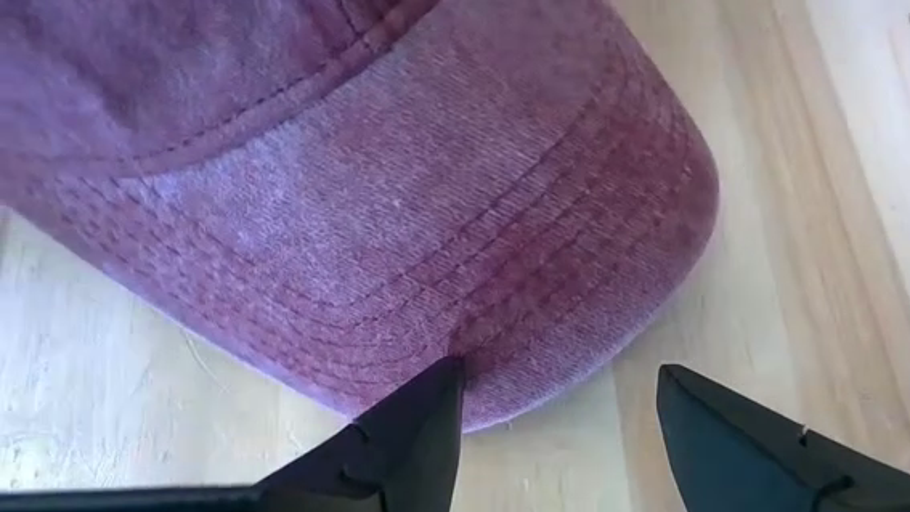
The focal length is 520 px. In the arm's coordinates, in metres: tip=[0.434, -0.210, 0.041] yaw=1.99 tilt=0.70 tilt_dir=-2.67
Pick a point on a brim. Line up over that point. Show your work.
Brim: at (530, 305)
Spot straight below the gripper: (564, 390)
Gap right in the picture ≈ -0.007 m
Gap up in the picture ≈ 0.018 m
Picture right, in the arm's axes = (cos(yaw), sin(yaw)) = (cos(1.99), sin(1.99)) = (-0.407, 0.913)
Picture up, in the arm's axes = (-sin(yaw), cos(yaw)) = (-0.913, -0.407)
Move = gap right × picture right + gap up × picture up = -0.007 × (-0.407, 0.913) + 0.018 × (-0.913, -0.407) = (-0.014, -0.014) m
Target = tip + move = (0.434, -0.210) + (-0.014, -0.014) = (0.420, -0.224) m
Distance to move = √((-0.014)² + (-0.014)²) = 0.01980 m
Lined up to begin with (within 0.02 m)? 0.01980 < 0.02, so yes
